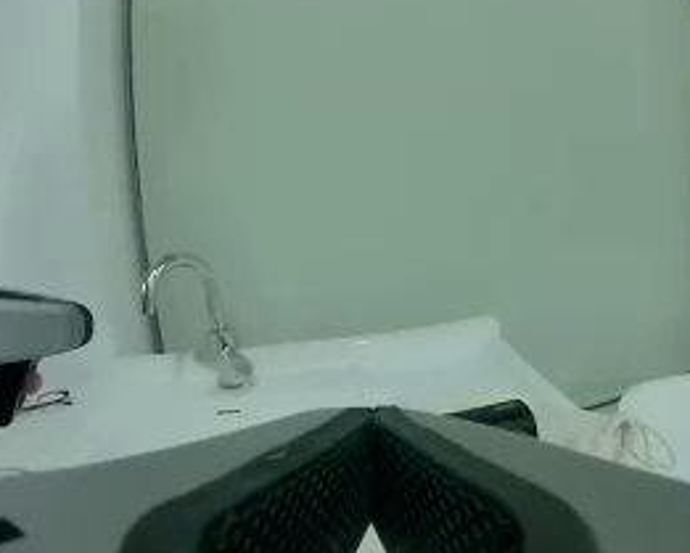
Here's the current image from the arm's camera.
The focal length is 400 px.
Is the point at (300,154) nearer than 190 cm to the camera or not? Write 1 for yes and 0 for no.
1
Guess how far the point at (278,162) is from the lens. I need it in centimetres. Leave out the unit.
82.6
How far from the camera would you say the single chrome faucet is in centimetres? Leave out the unit. (Use "N/A" if it's out of view.)
68.3
